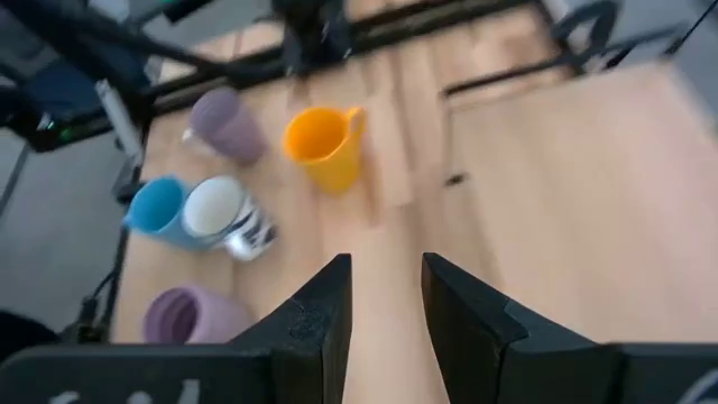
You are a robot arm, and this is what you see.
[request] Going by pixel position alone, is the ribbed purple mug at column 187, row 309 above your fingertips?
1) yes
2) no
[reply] 2
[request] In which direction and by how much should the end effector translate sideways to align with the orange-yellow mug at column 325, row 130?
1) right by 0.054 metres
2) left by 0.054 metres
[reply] 2
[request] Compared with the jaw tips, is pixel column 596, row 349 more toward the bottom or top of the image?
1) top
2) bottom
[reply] 2
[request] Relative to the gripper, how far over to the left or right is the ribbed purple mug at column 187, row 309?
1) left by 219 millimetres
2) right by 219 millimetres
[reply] 1
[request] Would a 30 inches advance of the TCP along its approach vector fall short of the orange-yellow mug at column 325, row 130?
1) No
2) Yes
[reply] 1
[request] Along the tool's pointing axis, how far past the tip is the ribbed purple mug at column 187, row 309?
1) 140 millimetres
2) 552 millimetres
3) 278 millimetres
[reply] 3
